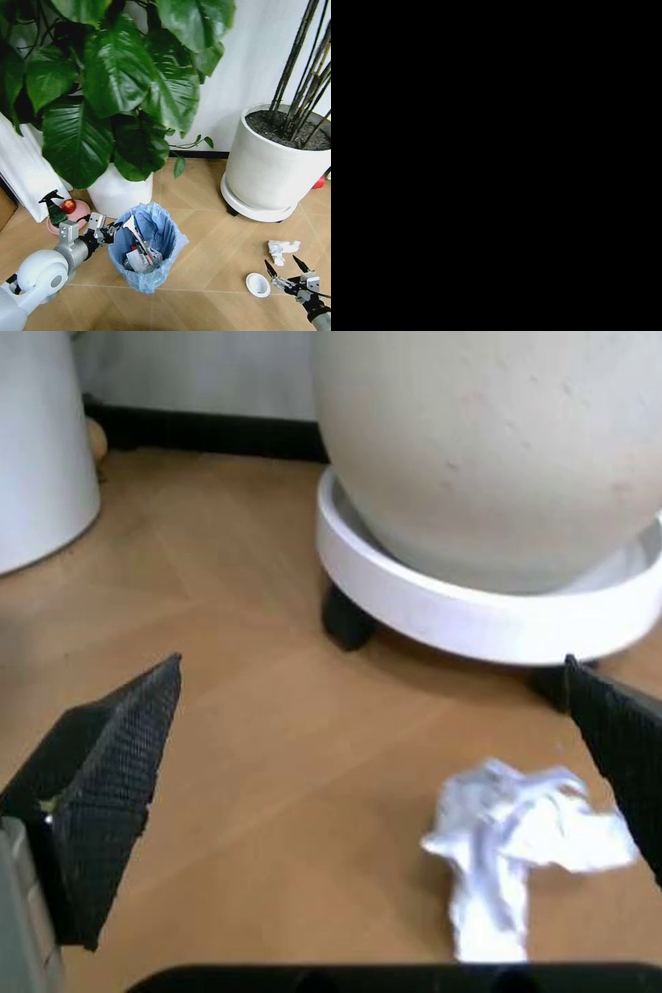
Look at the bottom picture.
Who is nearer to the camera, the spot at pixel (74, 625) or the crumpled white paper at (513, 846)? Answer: The crumpled white paper at (513, 846).
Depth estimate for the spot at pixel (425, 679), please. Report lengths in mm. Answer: Around 473 millimeters.
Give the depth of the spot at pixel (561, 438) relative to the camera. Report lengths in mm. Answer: Around 311 millimeters.
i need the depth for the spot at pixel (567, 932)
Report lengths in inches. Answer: Around 12.0 inches.
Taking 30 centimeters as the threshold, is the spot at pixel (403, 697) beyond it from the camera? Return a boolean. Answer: True
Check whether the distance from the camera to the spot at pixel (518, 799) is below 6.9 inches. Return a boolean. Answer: False
